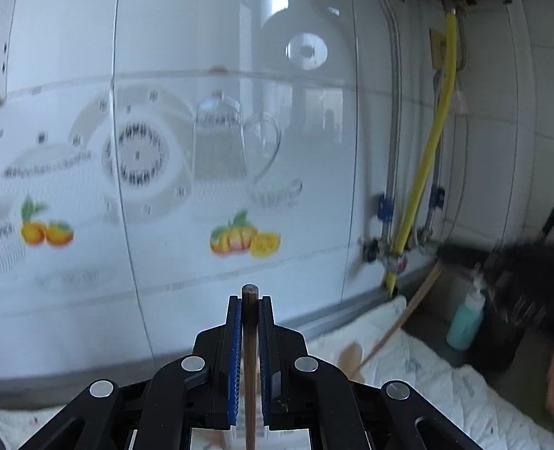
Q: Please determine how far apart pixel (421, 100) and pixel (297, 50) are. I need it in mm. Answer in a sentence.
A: The vector from pixel (421, 100) to pixel (297, 50) has a length of 286 mm.
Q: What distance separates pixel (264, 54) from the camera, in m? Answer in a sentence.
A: Pixel (264, 54) sits 0.32 m from the camera.
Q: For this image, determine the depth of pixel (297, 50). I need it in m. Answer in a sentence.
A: The range from the camera to pixel (297, 50) is 0.34 m.
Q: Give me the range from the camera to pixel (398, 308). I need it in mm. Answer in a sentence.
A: Pixel (398, 308) is at a depth of 559 mm.
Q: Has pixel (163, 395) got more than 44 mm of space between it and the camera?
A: Yes.
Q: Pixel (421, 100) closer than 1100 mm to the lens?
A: Yes.
